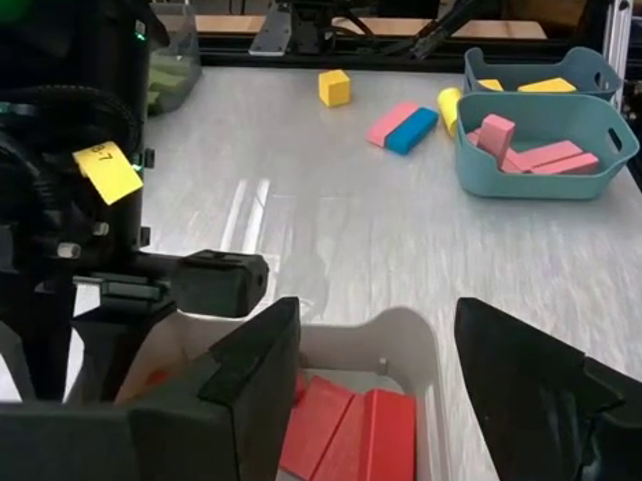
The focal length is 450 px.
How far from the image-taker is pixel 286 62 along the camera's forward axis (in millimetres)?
651

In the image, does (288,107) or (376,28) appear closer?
(288,107)

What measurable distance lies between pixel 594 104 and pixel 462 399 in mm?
356

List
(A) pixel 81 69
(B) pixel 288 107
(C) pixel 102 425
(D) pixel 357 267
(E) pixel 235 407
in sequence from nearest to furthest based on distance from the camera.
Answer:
(C) pixel 102 425 < (E) pixel 235 407 < (A) pixel 81 69 < (D) pixel 357 267 < (B) pixel 288 107

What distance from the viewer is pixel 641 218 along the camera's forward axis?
435 millimetres

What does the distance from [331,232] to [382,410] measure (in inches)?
7.56

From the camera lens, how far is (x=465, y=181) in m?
0.449

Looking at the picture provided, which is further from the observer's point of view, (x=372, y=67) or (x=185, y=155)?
(x=372, y=67)

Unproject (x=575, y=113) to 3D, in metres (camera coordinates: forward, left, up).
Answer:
(0.478, -0.276, 0.139)

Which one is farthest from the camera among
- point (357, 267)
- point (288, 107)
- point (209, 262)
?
point (288, 107)

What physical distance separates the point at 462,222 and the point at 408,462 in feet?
0.805

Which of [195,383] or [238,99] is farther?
[238,99]

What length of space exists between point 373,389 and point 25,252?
0.693 ft

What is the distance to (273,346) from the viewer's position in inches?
3.11

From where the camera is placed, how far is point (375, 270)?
392 millimetres

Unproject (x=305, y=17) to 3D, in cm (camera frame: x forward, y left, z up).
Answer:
(60.7, 2.2, 30.6)

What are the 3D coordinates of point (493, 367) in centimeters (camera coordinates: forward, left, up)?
(8.3, -3.2, -2.4)

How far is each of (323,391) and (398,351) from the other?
0.057 meters

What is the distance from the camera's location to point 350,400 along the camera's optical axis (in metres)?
0.292

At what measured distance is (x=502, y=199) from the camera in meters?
0.454

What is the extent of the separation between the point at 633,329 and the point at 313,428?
267mm

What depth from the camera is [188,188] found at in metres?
0.474

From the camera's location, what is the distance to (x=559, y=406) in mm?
63
